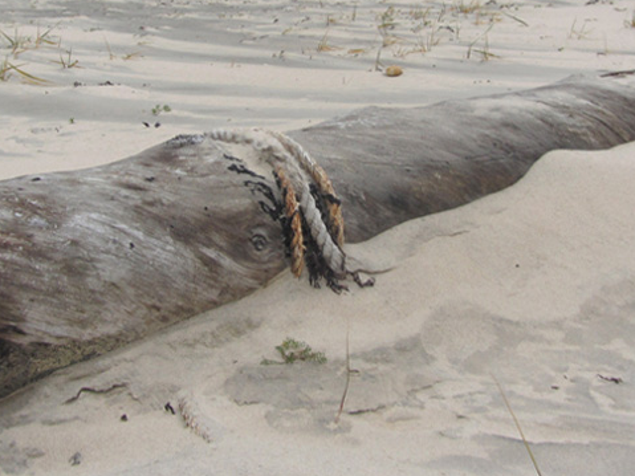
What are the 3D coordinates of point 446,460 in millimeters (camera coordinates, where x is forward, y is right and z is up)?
(1591, 262, -448)

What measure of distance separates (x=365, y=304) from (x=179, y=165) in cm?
69

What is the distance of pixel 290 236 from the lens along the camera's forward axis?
2.23 m

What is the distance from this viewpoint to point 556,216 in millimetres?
2706

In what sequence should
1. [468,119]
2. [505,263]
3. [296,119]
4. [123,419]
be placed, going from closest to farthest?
[123,419] → [505,263] → [468,119] → [296,119]

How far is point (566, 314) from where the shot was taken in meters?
2.24

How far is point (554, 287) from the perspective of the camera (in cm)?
237

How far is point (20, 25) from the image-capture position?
285 inches

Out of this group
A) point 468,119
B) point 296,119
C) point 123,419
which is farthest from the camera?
point 296,119

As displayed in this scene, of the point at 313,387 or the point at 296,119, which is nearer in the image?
the point at 313,387

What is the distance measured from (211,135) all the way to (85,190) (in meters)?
0.49

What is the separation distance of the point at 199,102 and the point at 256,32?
2.84 m

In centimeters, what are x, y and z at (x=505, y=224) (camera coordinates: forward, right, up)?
(263, 66, 5)

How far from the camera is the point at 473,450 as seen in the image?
163 cm

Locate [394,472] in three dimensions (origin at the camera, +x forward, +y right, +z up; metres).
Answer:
(1.53, 0.15, -0.45)

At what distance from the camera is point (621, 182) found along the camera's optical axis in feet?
9.59

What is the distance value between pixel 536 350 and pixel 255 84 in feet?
11.7

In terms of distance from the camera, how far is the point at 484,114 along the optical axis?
3.10 metres

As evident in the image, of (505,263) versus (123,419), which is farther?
(505,263)

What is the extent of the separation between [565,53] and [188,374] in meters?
5.44

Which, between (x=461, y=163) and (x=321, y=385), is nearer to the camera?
(x=321, y=385)

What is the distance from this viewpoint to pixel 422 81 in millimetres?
5248

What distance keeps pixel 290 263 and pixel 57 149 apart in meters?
1.92
